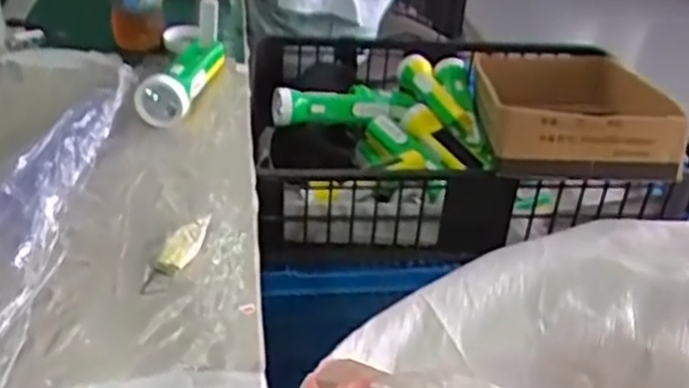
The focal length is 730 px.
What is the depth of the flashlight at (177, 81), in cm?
79.7
